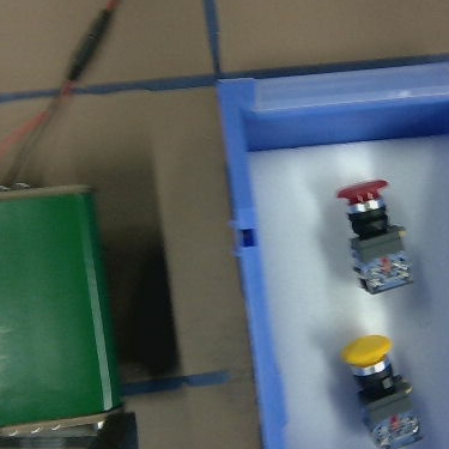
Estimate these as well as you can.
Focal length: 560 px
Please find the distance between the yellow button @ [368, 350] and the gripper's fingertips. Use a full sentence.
From the end effector fingertips to the yellow button @ [368, 350] it is 25.0 cm.
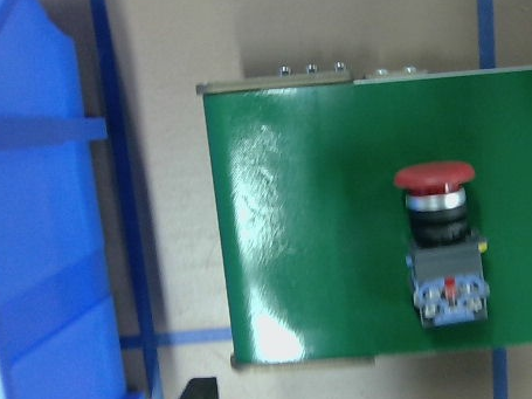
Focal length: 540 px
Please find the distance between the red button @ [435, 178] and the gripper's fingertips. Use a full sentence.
From the end effector fingertips to the red button @ [435, 178] it is 13.1 cm.
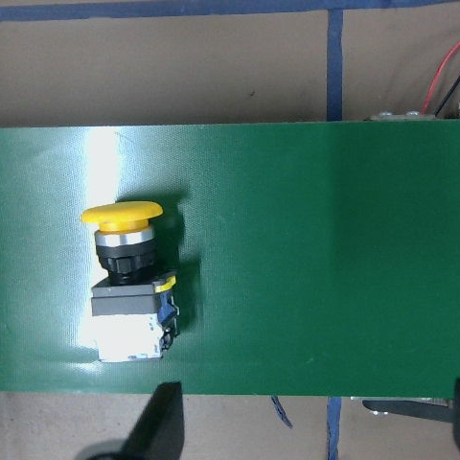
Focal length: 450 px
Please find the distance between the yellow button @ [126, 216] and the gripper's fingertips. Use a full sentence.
From the end effector fingertips to the yellow button @ [126, 216] it is 12.4 cm.
